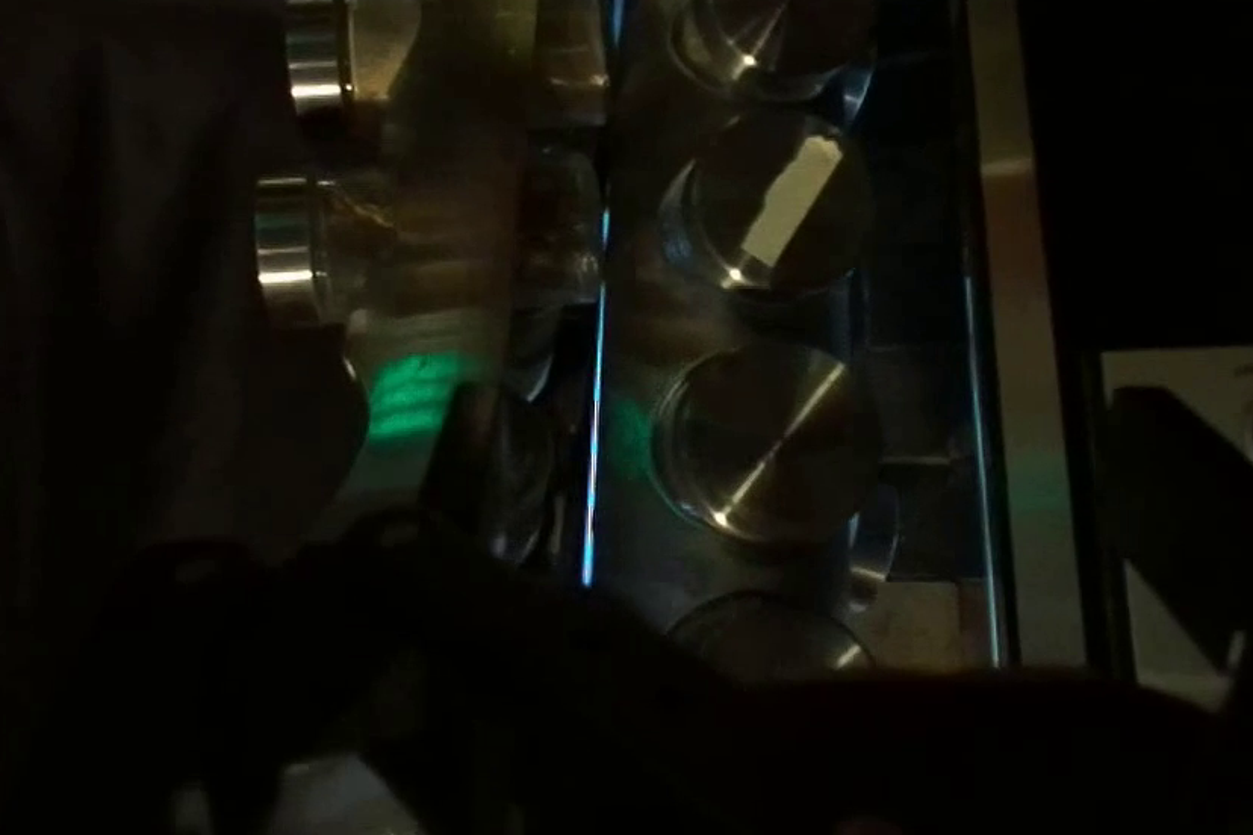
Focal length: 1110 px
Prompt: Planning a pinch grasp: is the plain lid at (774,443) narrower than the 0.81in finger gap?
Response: No

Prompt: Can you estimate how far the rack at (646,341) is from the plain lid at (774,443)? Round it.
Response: approx 2in

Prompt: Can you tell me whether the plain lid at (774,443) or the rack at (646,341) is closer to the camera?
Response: It looks like the plain lid is nearer.

